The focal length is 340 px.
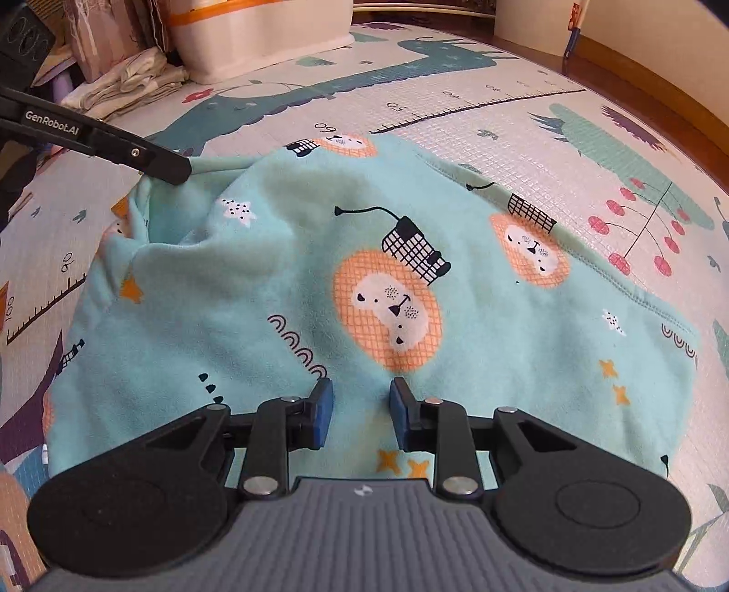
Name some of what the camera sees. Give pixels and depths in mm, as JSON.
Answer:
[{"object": "white bin", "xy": [259, 41], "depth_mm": 479}, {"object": "garment", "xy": [318, 283], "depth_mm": 167}]

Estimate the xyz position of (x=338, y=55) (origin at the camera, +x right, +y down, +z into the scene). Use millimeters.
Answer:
(-43, -499, 537)

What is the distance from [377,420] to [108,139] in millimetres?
189

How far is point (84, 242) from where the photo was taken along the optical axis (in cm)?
25.6

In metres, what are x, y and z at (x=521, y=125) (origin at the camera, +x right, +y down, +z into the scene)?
(0.203, -0.228, 0.348)

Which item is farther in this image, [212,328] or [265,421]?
[212,328]

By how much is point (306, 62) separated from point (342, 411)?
63.6 cm

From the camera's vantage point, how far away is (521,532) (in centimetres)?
4.1

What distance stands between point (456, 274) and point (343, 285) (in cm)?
6.9

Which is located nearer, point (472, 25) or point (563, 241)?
point (563, 241)

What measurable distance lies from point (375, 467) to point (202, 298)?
11.3cm

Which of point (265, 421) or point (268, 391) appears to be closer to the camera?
point (265, 421)

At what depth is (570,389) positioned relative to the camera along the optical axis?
0.505ft

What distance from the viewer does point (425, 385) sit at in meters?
0.153

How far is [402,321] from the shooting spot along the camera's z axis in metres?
0.176

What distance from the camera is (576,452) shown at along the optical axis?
5.9 cm

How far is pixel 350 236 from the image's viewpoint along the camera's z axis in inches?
7.34

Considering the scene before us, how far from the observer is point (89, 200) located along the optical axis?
30.1 centimetres
